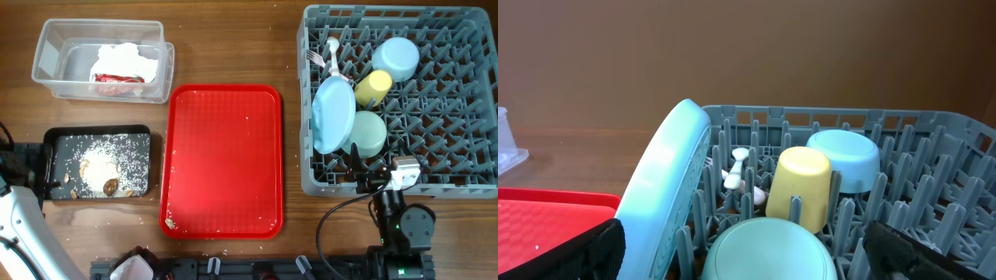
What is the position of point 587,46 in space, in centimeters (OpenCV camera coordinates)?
(-35.6, -20.9, 56.5)

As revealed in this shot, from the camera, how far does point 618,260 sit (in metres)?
0.090

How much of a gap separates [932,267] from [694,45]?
56.7 centimetres

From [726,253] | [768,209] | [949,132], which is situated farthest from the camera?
[949,132]

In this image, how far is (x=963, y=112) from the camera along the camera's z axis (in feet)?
1.912

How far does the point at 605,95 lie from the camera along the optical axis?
612 millimetres

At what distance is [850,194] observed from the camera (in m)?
0.337

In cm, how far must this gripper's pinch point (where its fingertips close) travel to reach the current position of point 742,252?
10.6

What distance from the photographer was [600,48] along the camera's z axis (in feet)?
1.855

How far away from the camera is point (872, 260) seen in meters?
0.089

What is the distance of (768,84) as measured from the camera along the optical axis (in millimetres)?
580

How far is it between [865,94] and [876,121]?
120 millimetres

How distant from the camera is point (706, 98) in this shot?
1.973 ft

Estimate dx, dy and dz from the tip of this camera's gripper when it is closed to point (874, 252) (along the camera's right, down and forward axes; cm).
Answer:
(4.6, 0.5, -0.7)

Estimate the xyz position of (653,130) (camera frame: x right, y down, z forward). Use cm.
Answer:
(-23.0, -2.3, 64.1)

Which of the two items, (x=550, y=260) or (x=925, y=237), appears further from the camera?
(x=925, y=237)

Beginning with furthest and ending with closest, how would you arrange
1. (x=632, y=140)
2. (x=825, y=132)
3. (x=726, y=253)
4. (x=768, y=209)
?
(x=632, y=140), (x=825, y=132), (x=768, y=209), (x=726, y=253)

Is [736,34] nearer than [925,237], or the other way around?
[925,237]

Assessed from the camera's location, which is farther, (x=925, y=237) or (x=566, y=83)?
(x=566, y=83)

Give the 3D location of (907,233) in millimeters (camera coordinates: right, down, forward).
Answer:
(195, 113, 299)

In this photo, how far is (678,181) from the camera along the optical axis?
0.139 meters

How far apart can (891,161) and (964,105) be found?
0.287 metres

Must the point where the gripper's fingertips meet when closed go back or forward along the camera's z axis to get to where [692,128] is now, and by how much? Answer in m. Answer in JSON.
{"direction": "forward", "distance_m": 0.065}

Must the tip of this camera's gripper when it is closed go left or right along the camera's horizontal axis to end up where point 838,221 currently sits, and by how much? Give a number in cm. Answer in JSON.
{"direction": "right", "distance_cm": 10.2}

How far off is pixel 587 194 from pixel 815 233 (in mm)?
335

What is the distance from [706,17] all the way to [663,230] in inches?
19.70

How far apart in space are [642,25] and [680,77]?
0.435 feet
